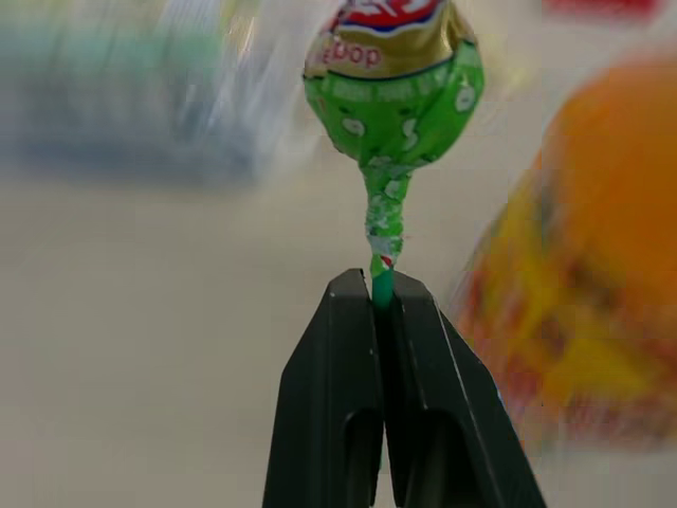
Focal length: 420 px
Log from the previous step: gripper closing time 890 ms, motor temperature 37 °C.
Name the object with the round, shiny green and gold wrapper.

A wrapped lollipop

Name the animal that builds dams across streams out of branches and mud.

The beaver

Depth estimate for the green lollipop at column 394, row 100, please.

7.1 centimetres

How far away does the spot at pixel column 399, row 36 sit from the point where this was shot?

6.7 centimetres

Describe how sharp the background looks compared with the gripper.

The background is badly blurred, while the gripper looks much sharper.

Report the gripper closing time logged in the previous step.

890 ms

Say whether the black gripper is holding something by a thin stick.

Yes, the gripper's jaws are closed around a thin stick.

